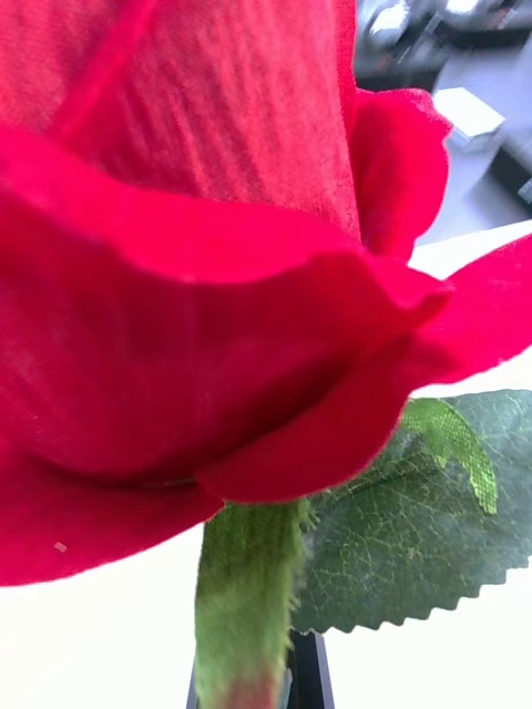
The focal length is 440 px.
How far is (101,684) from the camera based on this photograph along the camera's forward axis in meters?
0.262

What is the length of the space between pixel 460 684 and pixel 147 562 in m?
0.221

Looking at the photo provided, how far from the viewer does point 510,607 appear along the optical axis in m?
0.308

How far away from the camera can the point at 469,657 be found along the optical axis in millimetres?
287

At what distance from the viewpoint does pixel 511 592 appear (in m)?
0.314

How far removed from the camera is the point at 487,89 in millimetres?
2613

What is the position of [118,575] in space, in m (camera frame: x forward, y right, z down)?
(0.298, -0.101, 0.153)

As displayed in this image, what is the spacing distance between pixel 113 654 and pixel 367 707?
0.162m

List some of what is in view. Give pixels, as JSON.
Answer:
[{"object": "bloom", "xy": [211, 255]}]

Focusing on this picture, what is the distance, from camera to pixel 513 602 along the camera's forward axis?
1.016 feet

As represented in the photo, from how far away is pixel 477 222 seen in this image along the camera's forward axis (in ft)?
6.149

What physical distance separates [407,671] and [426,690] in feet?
0.047

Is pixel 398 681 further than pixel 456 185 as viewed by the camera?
No

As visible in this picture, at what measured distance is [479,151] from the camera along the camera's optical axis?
2234 mm

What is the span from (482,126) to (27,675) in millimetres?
2757

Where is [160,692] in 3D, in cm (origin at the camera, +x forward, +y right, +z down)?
(26.2, -6.3, 20.7)
